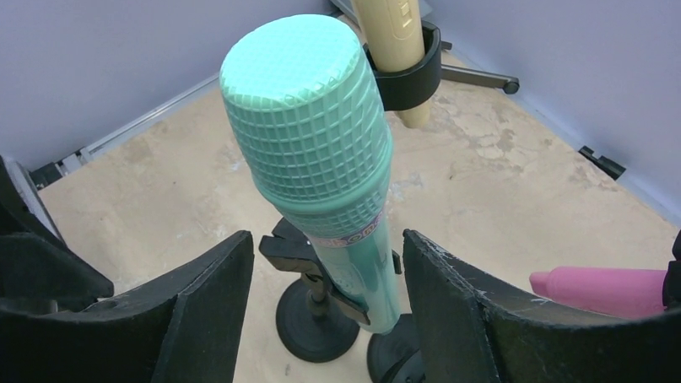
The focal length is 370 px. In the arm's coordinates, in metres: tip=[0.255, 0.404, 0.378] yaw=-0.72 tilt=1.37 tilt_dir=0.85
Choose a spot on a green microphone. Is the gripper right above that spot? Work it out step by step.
Green microphone: at (297, 79)
Where the gripper would land: (325, 258)
Gap right in the image ≈ -0.007 m
Gap up in the image ≈ 0.008 m
Image right, in the arm's axes = (cos(yaw), sin(yaw)) = (cos(-0.72), sin(-0.72)) = (0.752, -0.659)
Image up, in the arm's axes = (-sin(yaw), cos(yaw)) = (0.659, 0.752)
Move = gap right * image right + gap up * image up = -0.007 * (0.752, -0.659) + 0.008 * (0.659, 0.752) = (0.000, 0.011) m
New position = tip + move = (0.255, 0.404) + (0.000, 0.011) = (0.255, 0.415) m
Distance to move = sqrt(0.000^2 + 0.011^2) = 0.011 m
Lined up (within 0.02 m)? 0.011 < 0.02, so yes
